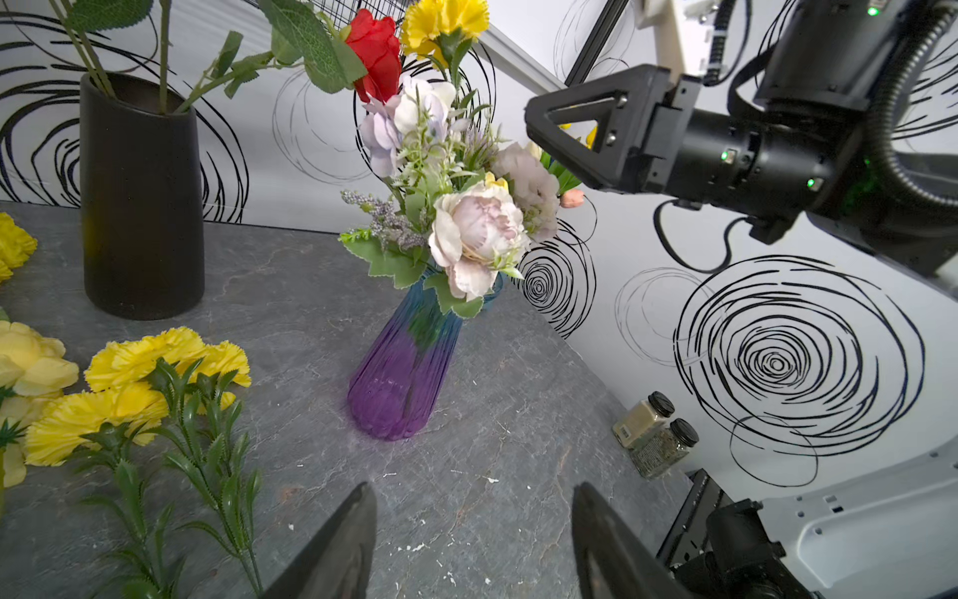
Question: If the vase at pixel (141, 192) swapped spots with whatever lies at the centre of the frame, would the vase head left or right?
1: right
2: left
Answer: 1

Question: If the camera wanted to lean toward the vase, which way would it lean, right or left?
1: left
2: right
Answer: 1

